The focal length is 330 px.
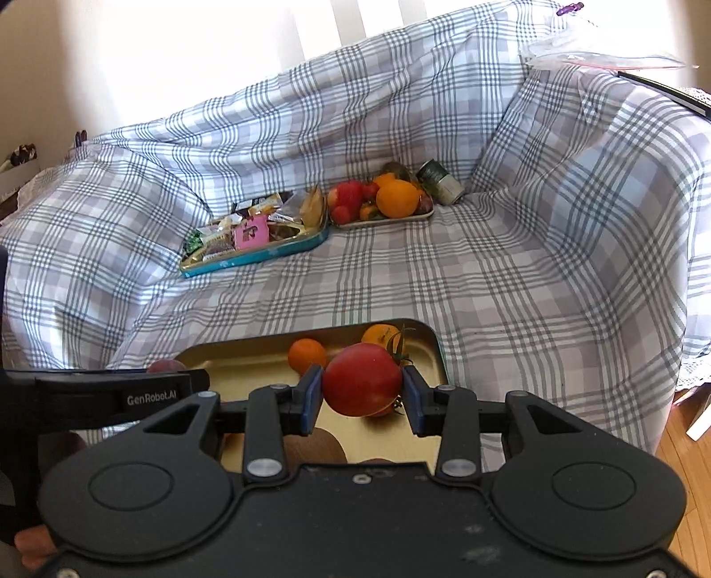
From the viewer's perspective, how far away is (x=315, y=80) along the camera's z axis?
0.54m

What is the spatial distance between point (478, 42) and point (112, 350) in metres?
0.87

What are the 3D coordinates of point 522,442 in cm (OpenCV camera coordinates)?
(3.5, 3.4, 6.3)

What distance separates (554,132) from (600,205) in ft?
0.52

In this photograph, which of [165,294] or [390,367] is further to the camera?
[165,294]

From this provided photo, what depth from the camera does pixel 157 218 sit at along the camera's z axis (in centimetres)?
60.4

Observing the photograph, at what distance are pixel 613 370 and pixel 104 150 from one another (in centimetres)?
103.6

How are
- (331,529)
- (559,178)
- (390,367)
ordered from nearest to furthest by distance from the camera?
1. (331,529)
2. (390,367)
3. (559,178)

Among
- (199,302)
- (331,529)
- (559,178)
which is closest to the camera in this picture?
(331,529)

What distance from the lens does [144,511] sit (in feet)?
0.12

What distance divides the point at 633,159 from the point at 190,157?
2.487ft

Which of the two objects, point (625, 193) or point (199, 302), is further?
point (199, 302)

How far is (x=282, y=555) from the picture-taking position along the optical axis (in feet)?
0.12

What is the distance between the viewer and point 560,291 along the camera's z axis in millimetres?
356

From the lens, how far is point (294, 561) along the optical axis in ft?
0.12

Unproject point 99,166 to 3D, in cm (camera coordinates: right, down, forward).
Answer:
(-60.1, -28.3, 53.8)

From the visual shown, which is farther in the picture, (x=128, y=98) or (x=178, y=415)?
(x=128, y=98)

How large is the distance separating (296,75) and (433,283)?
473 mm

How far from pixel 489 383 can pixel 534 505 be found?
275 mm

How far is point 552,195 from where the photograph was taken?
34.5 cm

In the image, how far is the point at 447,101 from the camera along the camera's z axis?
54.0cm

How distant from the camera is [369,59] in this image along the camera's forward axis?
0.52 metres

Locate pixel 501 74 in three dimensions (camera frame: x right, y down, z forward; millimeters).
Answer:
(254, -398, 481)
